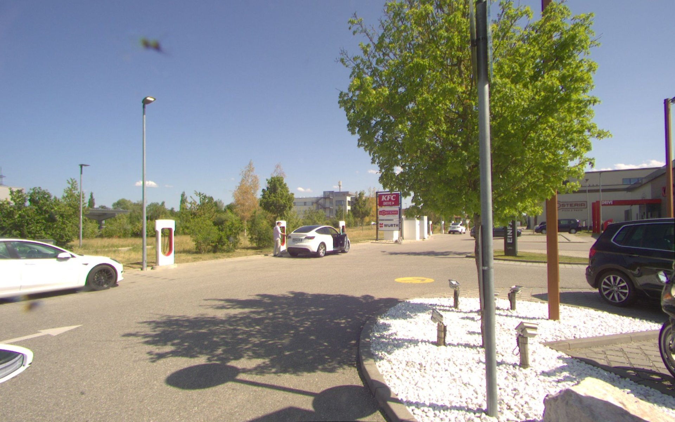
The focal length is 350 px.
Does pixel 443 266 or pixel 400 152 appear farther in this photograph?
pixel 443 266

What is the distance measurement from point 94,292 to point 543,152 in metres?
9.96

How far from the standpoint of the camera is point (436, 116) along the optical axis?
10.1 feet

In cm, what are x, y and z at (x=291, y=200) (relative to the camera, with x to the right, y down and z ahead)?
(-384, -138, 2867)

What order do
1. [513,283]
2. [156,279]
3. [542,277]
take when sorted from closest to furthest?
[513,283] < [542,277] < [156,279]

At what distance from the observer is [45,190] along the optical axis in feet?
40.7

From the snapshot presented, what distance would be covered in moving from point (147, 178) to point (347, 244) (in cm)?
1020

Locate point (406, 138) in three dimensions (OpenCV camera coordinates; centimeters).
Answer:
(77, -85, 387)

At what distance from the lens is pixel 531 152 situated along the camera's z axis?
3.05 meters

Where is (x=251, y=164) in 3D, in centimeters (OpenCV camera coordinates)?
(-1098, -642, 4379)

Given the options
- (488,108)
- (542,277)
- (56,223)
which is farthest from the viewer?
(56,223)

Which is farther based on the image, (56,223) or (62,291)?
(56,223)

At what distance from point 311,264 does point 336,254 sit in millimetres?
5137

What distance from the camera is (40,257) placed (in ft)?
26.7

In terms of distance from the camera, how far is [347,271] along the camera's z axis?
11551 mm

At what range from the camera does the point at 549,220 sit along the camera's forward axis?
5.05 m

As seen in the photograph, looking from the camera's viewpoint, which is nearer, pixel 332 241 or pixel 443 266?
pixel 443 266

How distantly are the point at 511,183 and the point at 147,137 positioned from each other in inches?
517

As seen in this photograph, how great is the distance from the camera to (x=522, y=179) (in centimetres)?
332

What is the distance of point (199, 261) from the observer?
15156 mm

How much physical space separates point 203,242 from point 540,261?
15.3 meters

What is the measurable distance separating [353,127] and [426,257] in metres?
13.1

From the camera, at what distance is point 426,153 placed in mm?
3718
